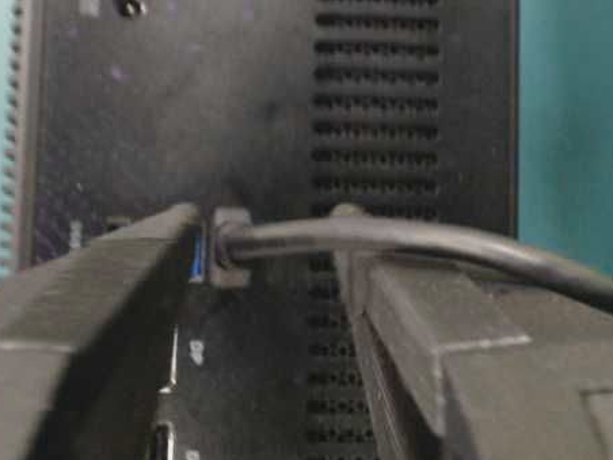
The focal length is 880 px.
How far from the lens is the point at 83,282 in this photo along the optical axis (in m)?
0.11

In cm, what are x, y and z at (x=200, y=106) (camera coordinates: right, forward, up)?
(-2.2, 18.3, 2.6)

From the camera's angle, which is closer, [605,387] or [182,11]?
[605,387]

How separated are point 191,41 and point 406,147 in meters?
0.05

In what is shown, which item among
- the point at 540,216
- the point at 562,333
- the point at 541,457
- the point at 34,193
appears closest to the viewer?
the point at 541,457

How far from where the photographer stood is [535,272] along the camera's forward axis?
12.3 centimetres

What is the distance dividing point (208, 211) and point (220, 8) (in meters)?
0.04

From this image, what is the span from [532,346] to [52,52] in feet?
0.42

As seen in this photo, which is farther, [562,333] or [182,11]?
[182,11]

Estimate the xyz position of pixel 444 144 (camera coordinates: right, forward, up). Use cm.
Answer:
(2.9, 18.9, 1.8)

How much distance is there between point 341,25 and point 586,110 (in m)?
0.20

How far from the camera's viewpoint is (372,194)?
18.8 cm

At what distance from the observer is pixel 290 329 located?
187 millimetres

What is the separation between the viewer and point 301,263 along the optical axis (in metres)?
0.19

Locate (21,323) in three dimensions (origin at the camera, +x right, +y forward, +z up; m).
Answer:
(-0.030, 0.091, -0.010)

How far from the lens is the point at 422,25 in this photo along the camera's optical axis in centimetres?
19.0

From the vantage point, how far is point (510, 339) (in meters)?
0.09

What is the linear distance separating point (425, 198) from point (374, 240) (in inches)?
2.40

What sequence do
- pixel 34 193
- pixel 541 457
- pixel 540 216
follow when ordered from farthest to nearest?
pixel 540 216, pixel 34 193, pixel 541 457

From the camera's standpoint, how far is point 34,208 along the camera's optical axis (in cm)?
18.0

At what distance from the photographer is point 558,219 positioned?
1.193 ft

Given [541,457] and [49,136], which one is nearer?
[541,457]
